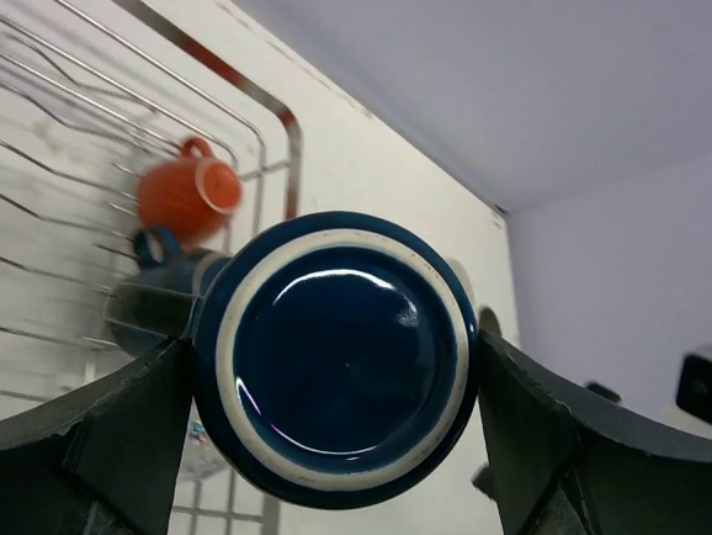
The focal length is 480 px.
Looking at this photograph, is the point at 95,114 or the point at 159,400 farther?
the point at 95,114

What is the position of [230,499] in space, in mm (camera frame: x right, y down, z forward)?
(-97, 179, 365)

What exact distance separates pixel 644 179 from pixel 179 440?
3.213ft

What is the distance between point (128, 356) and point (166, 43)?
27.2cm

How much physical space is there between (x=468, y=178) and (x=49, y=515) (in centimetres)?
87.5

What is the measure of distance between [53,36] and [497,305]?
728mm

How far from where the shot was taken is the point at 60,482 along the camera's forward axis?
7.5cm

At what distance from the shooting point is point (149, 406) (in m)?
0.106

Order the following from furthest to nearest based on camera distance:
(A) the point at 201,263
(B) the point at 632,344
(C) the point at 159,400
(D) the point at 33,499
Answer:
(B) the point at 632,344, (A) the point at 201,263, (C) the point at 159,400, (D) the point at 33,499

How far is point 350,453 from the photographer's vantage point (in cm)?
12.5

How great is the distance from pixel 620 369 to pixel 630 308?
0.356 ft

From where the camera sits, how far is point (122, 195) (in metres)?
0.357

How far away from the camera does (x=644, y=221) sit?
0.862 m

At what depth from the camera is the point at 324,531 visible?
0.427 m

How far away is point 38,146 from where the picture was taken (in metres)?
0.322

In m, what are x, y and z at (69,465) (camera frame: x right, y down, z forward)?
(-0.047, 0.032, 0.077)

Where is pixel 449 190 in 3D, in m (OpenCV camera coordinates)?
(0.156, -0.129, 0.808)

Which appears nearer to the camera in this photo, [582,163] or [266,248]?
[266,248]

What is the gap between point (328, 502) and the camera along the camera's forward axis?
0.394ft

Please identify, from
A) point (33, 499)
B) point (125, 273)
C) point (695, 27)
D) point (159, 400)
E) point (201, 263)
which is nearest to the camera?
point (33, 499)

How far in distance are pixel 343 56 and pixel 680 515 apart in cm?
62.9

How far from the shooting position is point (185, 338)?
0.134 metres
